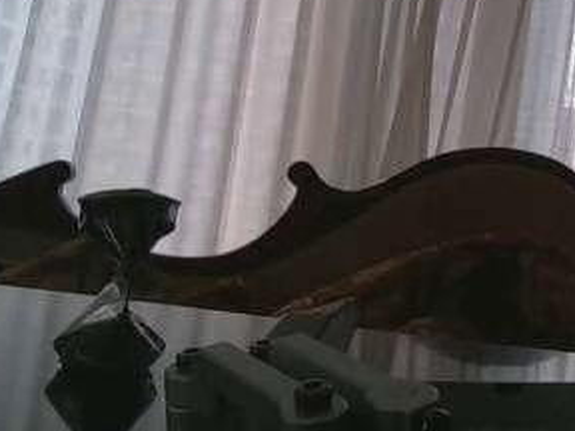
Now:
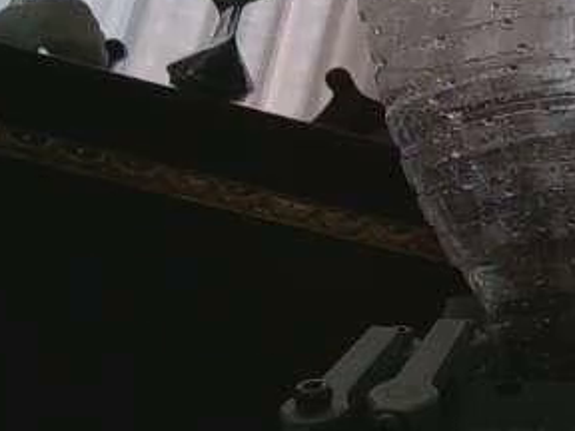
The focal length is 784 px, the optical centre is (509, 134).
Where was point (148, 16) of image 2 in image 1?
[100, 122]
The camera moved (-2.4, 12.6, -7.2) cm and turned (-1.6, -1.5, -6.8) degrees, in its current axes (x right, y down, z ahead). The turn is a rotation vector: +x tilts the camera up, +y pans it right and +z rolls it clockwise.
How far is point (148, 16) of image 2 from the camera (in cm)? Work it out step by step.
Match in image 1: (100, 122)
Lens distortion: small
Without the rotation = (100, 122) rotated by (1.6, 1.5, 6.8) degrees = (131, 54)
Shift in y = 54 − 16 = 38 px
Pixels from centre = 54 − 134 = -80 px
Depth = (focal length × move down − pixels from centre × move ahead) ÷ shift = (784 × 12.6 − (-80) × (-7.2)) ÷ 38 = (9878.4 − 576) ÷ 38 = 9302.4 ÷ 38 = 244.8 cm
